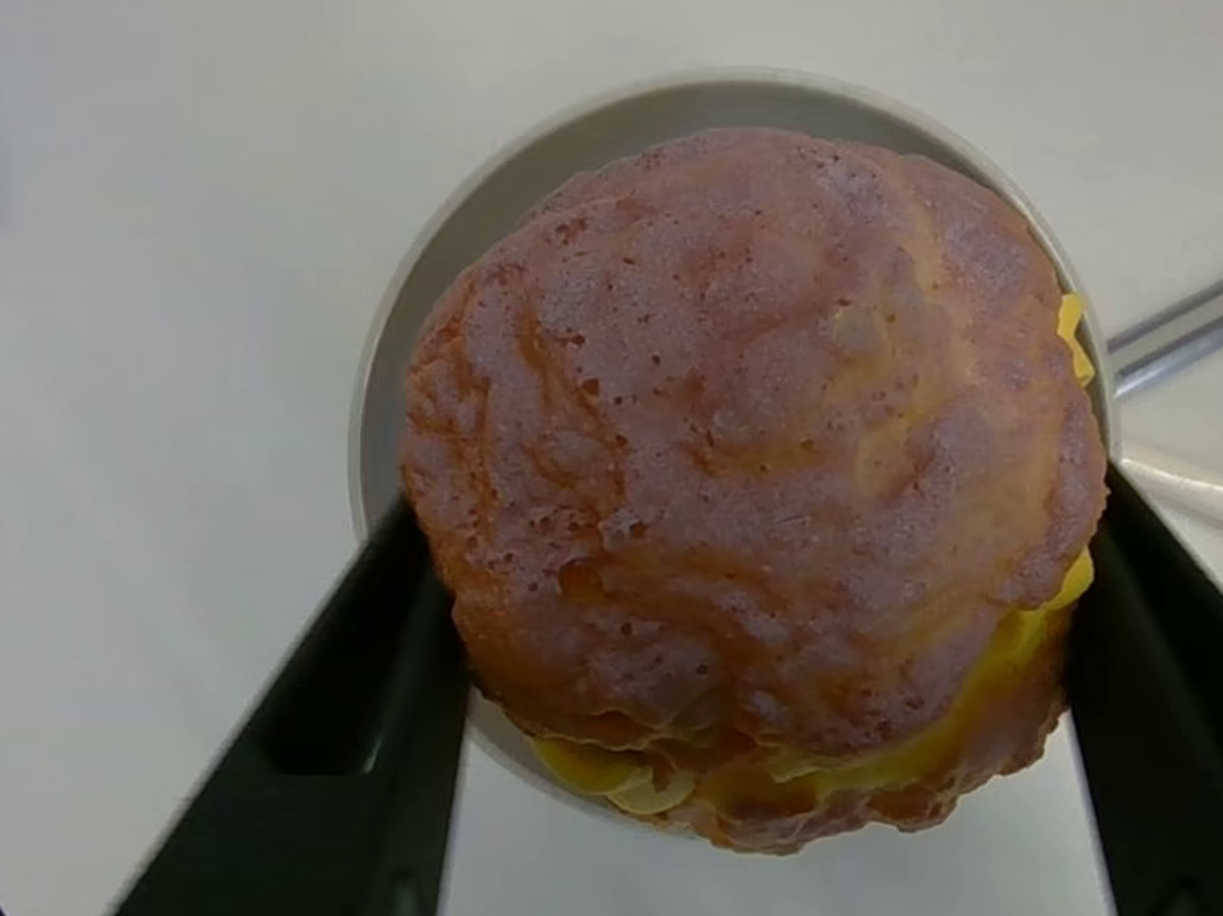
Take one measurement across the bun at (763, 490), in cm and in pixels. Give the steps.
Real size ~ 6.8 cm
Edge pixels: (403, 432), (1089, 544)
Apparent size = sqrt((1089 - 403)**2 + (544 - 432)**2) = 695 px
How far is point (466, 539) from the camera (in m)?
0.10
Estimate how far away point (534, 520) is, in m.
0.09
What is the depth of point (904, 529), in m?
0.09
